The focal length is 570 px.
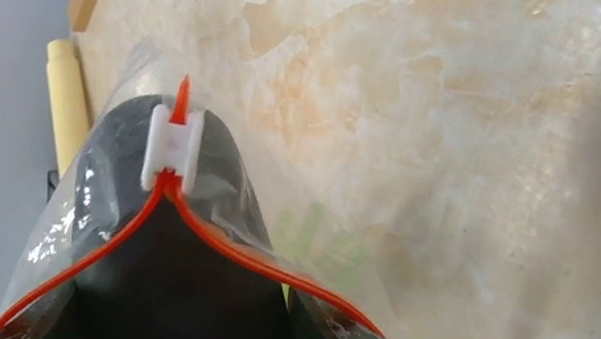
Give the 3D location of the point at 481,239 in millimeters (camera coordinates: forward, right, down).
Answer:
(208, 61, 25)

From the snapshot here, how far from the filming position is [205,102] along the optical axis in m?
0.349

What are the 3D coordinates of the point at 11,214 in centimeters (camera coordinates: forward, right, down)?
(63.5, -34.5, 5.2)

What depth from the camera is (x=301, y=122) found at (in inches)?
10.96

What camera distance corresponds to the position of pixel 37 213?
25.75 inches

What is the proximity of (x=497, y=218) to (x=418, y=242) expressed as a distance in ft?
0.115

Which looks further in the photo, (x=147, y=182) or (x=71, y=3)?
(x=71, y=3)

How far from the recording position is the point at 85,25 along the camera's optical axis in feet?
1.645

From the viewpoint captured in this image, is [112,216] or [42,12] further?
[42,12]

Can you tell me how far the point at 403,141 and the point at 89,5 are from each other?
1.176ft

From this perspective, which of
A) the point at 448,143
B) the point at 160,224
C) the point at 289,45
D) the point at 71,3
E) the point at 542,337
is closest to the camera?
the point at 160,224

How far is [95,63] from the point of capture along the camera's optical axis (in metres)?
0.494

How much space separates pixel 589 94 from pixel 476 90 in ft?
0.119

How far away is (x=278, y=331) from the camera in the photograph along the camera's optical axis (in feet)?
0.401

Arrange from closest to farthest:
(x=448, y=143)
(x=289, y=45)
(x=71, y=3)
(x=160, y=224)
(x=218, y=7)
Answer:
(x=160, y=224) → (x=448, y=143) → (x=289, y=45) → (x=218, y=7) → (x=71, y=3)

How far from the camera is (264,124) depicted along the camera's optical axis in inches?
11.88

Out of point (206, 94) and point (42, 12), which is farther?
point (42, 12)

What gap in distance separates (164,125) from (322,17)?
15.0 centimetres

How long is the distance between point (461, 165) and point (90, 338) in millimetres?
145

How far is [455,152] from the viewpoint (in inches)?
8.43

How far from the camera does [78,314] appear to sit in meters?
0.118

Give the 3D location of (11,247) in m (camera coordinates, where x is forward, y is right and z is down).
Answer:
(0.650, -0.354, 0.094)

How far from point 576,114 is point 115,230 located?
0.451 feet
